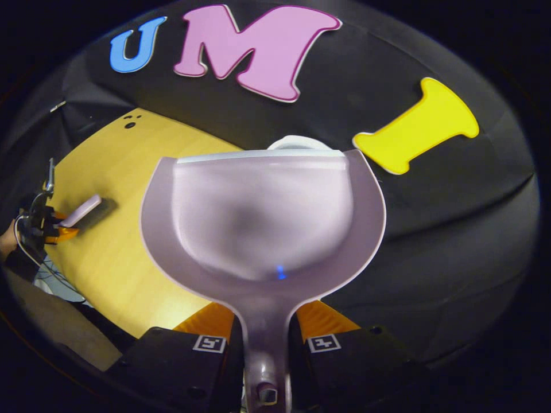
Okay, the desktop @ <127, 189> versus the pale lilac dustpan @ <262, 221>: which one's closer to the camera?
the pale lilac dustpan
Is it pixel <243, 335> or pixel <330, 93> that's closer to the camera?
pixel <243, 335>
Estimate the distance between the camera and pixel <200, 322>.
8.2 cm
